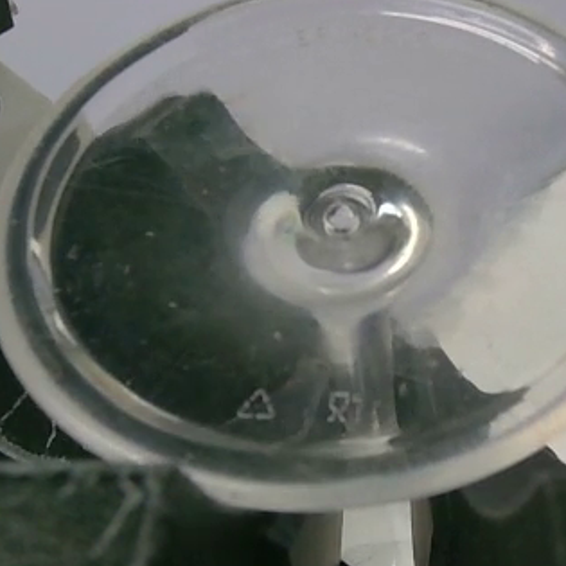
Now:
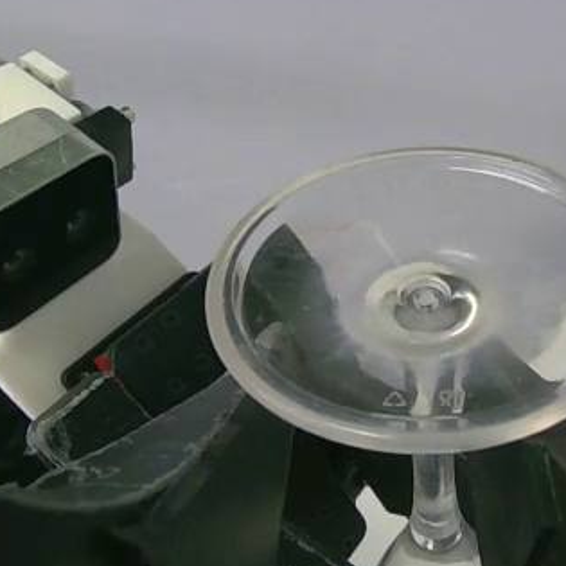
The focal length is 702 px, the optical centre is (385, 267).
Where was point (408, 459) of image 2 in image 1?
moved
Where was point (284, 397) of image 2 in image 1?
moved
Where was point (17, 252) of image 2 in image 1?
moved
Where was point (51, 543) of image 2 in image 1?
on the gripper
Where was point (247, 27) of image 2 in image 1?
out of view
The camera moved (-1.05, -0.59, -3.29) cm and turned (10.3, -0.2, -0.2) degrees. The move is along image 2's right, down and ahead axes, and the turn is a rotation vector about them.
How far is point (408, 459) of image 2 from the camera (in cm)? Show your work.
Match in image 1: it moved, so can't triangulate
Estimated depth ≈ 19.6 cm
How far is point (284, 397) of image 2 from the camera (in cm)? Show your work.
Match in image 1: it moved, so can't triangulate
Estimated depth ≈ 9.5 cm
